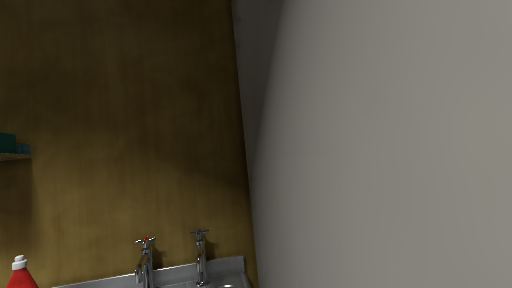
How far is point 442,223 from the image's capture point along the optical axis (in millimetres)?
174

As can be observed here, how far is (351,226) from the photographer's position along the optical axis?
11.37 inches

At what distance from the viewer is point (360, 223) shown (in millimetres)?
271

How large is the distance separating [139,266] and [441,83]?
0.871 meters

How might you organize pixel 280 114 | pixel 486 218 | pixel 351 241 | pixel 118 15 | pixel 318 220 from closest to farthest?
pixel 486 218, pixel 351 241, pixel 318 220, pixel 280 114, pixel 118 15

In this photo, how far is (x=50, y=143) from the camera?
898 mm

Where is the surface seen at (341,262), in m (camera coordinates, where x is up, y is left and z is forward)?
(-0.149, -0.107, 0.319)

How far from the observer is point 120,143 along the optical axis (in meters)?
0.940

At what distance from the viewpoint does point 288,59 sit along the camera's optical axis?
1.458ft

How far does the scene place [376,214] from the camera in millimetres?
243

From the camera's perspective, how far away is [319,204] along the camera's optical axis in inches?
14.53

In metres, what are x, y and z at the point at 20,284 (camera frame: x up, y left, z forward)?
(-0.367, 0.616, 0.665)

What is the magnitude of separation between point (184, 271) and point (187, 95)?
659mm

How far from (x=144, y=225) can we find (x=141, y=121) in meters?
0.385

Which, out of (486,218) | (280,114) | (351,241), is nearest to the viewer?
(486,218)

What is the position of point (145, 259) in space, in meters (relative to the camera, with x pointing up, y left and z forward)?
(-0.371, 0.355, 0.817)

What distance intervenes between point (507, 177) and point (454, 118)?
4.3cm

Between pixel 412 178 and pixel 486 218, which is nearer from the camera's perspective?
pixel 486 218

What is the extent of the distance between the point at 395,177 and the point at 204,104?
2.881ft

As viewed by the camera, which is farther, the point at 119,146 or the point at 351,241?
the point at 119,146

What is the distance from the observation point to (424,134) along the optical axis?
0.182m

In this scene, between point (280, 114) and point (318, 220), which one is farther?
point (280, 114)

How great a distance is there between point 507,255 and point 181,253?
38.25 inches
